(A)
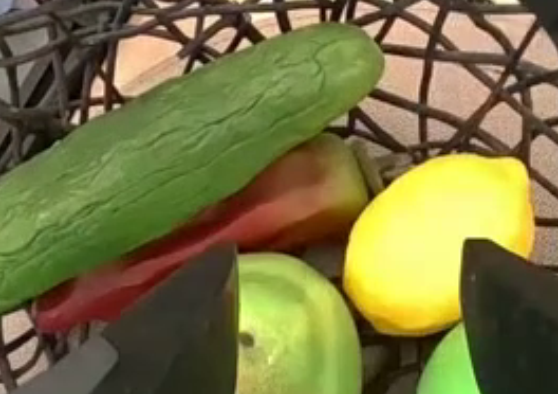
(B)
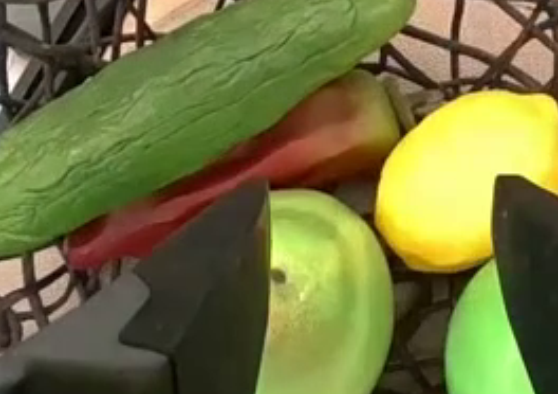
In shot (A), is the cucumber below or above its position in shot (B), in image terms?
below
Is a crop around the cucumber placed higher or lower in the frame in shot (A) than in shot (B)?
lower
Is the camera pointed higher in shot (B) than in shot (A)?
no
